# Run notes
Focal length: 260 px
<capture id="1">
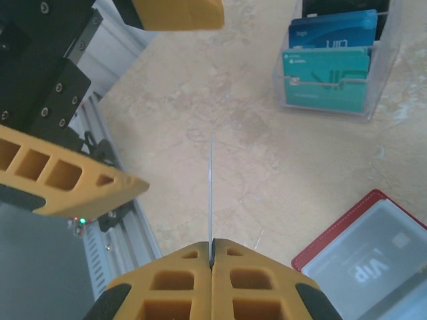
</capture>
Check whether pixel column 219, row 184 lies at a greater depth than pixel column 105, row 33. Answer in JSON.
{"estimate": false}
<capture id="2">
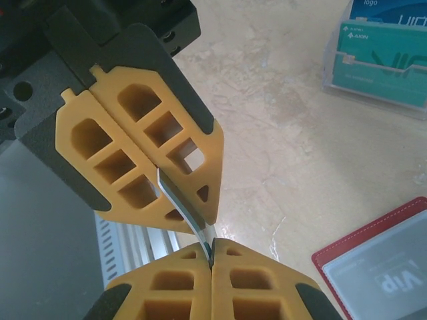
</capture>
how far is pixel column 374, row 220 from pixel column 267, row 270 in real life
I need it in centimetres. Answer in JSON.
{"estimate_cm": 20.0}
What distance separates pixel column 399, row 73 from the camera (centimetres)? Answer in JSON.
{"estimate_cm": 23.0}
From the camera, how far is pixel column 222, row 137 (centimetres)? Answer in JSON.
{"estimate_cm": 8.8}
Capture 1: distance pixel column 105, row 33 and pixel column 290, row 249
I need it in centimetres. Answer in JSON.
{"estimate_cm": 62.8}
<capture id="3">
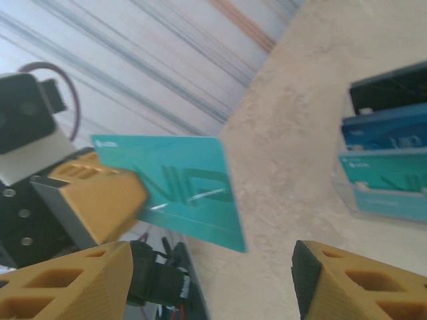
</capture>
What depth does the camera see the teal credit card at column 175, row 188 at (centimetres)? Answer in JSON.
{"estimate_cm": 11.7}
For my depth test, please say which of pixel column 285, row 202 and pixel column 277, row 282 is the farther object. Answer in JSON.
{"estimate": "pixel column 285, row 202"}
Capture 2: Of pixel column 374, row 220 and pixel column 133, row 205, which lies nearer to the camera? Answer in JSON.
{"estimate": "pixel column 133, row 205"}
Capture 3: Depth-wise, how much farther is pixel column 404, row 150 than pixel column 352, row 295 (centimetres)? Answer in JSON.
{"estimate_cm": 15.1}
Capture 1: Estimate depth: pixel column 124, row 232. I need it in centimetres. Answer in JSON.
{"estimate_cm": 40.1}
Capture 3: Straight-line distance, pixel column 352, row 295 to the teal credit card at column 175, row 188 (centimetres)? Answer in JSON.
{"estimate_cm": 7.7}
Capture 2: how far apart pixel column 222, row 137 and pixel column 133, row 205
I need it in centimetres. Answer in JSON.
{"estimate_cm": 3.8}
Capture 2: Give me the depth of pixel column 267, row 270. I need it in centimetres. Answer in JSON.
{"estimate_cm": 7.0}
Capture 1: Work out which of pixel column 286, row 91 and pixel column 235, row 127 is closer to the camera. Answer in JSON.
{"estimate": "pixel column 286, row 91"}
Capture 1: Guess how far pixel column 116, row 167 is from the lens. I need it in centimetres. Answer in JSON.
{"estimate_cm": 47.3}
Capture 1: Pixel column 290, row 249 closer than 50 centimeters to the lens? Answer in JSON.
{"estimate": true}
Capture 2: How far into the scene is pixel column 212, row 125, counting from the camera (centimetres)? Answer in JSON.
{"estimate_cm": 8.6}
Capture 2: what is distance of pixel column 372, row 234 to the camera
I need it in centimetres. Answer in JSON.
{"estimate_cm": 21.6}
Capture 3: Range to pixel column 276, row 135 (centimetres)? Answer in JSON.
{"estimate_cm": 45.9}
